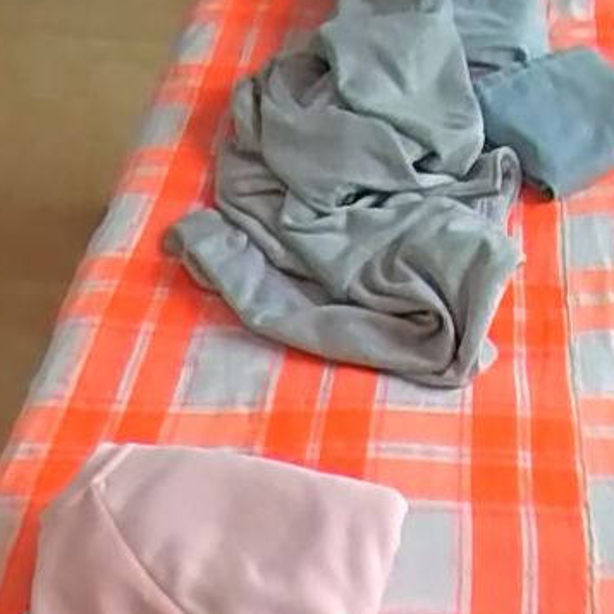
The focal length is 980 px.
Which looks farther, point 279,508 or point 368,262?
point 368,262

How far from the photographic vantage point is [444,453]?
0.797m

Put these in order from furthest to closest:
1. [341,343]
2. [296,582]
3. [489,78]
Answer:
[489,78] > [341,343] > [296,582]

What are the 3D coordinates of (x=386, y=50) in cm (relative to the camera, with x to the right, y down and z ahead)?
(9.3, -30.1, 114.8)

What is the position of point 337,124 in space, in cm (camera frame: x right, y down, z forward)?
(3.3, -19.2, 103.4)

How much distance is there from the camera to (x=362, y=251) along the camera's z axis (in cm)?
94.2

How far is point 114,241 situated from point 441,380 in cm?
39.8

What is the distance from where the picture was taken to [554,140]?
111.5 cm

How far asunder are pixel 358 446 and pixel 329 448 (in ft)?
0.084

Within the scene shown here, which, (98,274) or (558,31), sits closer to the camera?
(98,274)

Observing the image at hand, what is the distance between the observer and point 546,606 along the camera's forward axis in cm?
70.4

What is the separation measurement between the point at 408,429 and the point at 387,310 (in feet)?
0.421

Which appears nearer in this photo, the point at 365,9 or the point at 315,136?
the point at 315,136

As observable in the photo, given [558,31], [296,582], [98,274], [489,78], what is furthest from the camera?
[558,31]

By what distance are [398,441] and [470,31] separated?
60.6 cm

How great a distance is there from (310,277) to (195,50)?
605mm

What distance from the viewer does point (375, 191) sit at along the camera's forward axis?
3.387 feet

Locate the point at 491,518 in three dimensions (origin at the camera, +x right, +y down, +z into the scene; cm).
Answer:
(14.3, 16.5, 75.8)

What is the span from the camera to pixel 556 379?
0.864m

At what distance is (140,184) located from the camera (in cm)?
110.1

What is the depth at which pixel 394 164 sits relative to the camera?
1.039 meters

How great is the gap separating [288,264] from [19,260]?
0.940 metres

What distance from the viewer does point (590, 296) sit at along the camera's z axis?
37.45 inches
